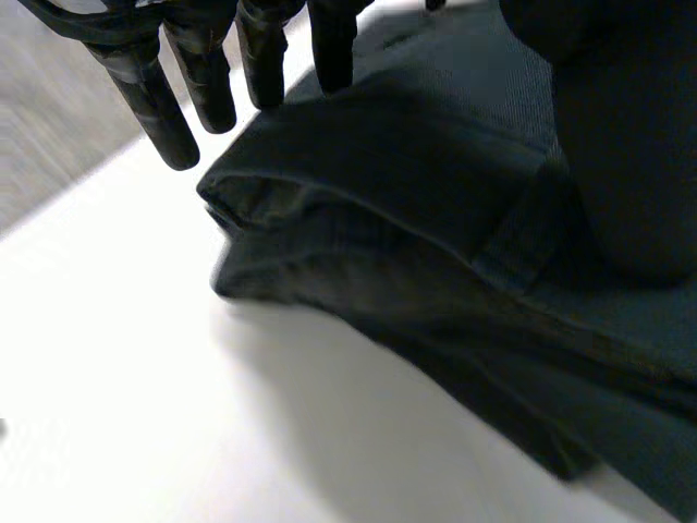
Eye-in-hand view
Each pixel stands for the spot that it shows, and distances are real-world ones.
* **Euclidean the spot at pixel (60, 63)–the spot at pixel (124, 371):** 48.1 cm
* **the spot at pixel (124, 371) depth from viewpoint:** 20.5 cm
* **estimated depth of the spot at pixel (28, 349):** 25.6 cm
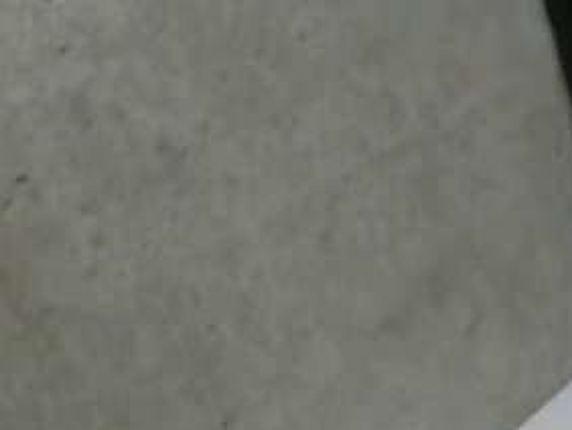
* **Euclidean the spot at pixel (29, 384)–the spot at pixel (542, 207):** 58.1 cm
* **the spot at pixel (244, 362) depth from viewpoint:** 68.9 cm
* **estimated depth of the spot at pixel (61, 118):** 66.2 cm
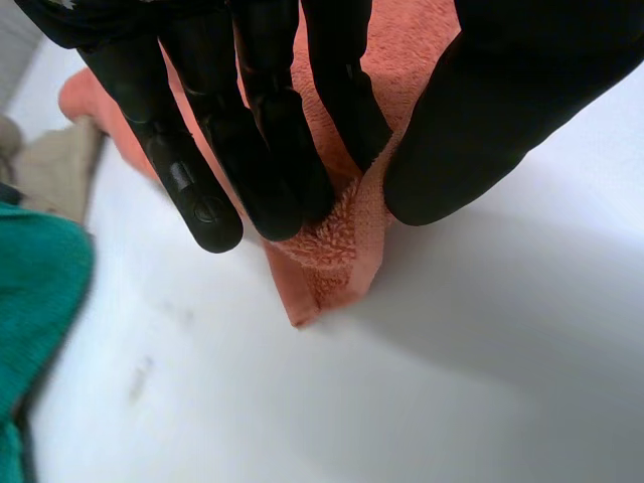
* **Euclidean the spot at pixel (190, 285)–the spot at pixel (609, 180):** 20.5 cm
* **the spot at pixel (609, 180) depth from viewpoint:** 13.7 cm
* **estimated depth of the spot at pixel (381, 360):** 15.6 cm
